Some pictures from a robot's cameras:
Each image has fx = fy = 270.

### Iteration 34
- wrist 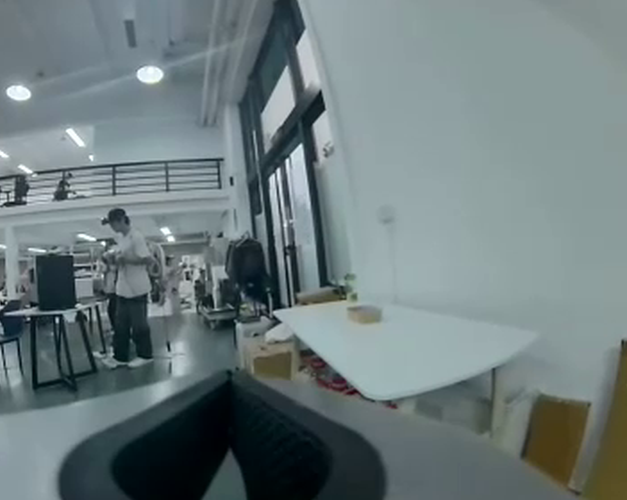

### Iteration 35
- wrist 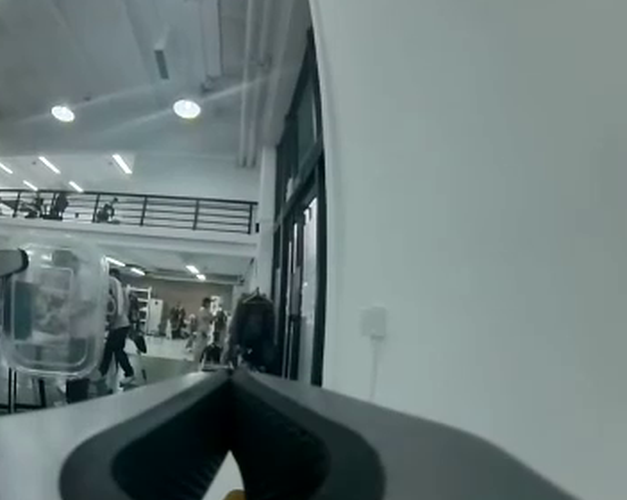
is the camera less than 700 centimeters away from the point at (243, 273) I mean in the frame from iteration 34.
yes
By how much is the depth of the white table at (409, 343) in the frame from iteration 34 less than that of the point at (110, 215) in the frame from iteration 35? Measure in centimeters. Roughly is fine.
409 centimeters
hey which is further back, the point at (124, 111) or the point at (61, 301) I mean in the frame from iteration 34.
the point at (124, 111)
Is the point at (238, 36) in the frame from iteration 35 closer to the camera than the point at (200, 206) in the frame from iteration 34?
yes
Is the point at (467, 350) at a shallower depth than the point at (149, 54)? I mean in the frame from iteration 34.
yes
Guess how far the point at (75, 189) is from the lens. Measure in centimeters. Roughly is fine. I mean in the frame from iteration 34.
456 centimeters
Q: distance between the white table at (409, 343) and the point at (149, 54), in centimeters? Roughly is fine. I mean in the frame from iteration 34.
593 centimeters
